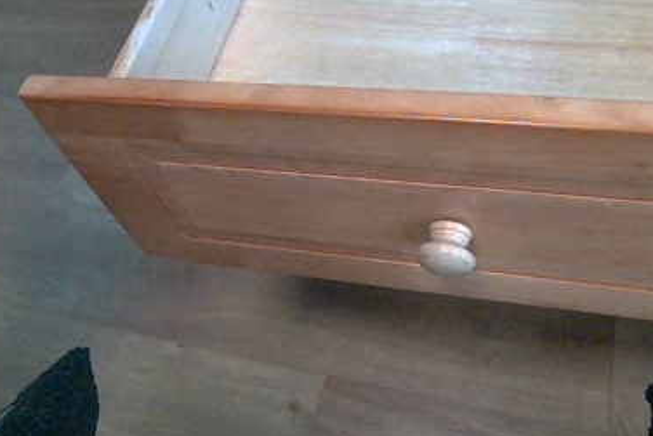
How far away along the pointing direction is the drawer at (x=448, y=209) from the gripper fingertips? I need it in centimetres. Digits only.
17.4
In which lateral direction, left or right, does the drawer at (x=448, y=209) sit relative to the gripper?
right
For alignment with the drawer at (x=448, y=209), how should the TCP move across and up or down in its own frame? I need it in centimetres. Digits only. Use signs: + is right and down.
4.9, 7.1
